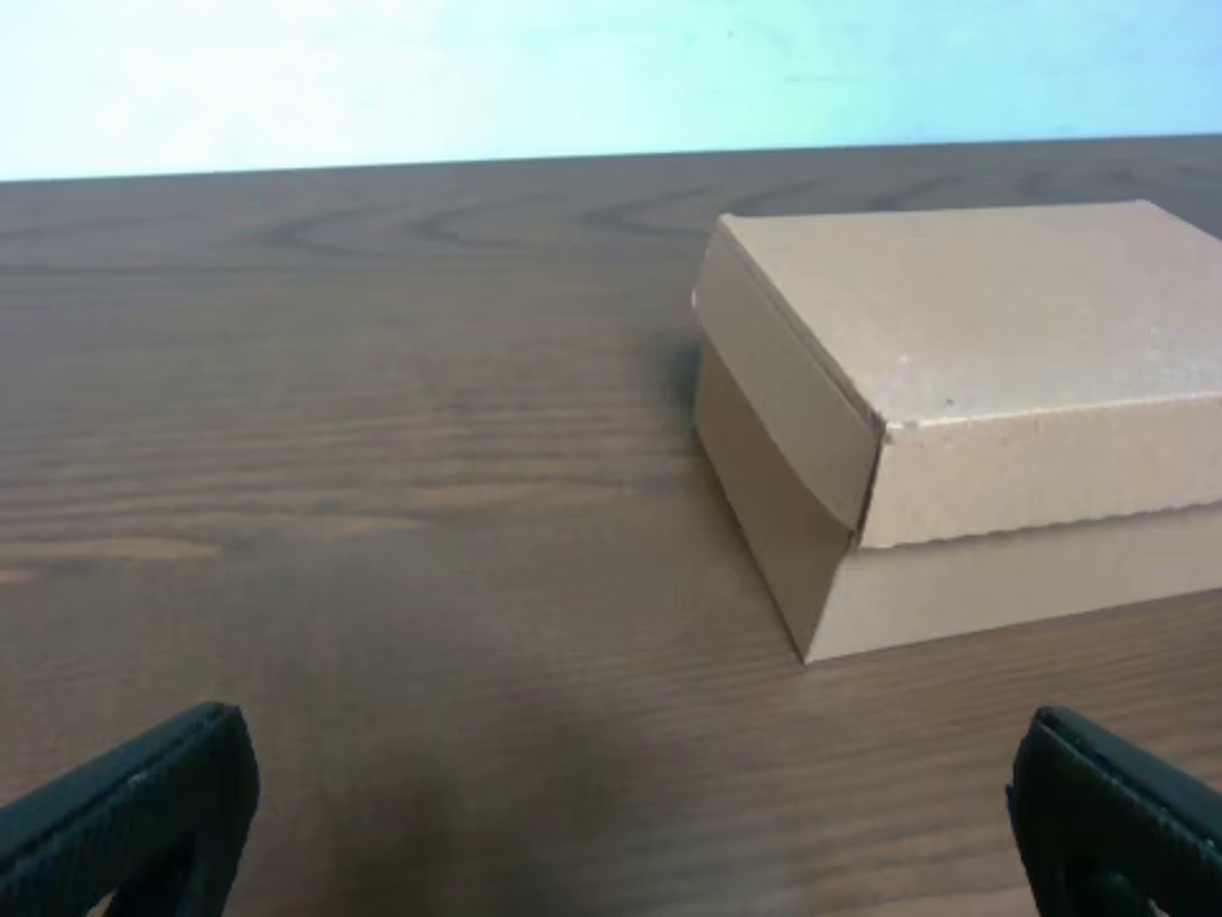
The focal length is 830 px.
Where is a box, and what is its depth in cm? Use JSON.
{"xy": [1037, 406], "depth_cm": 22.1}
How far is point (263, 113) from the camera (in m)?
0.54
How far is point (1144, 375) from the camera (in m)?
0.24
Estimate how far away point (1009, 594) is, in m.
0.28
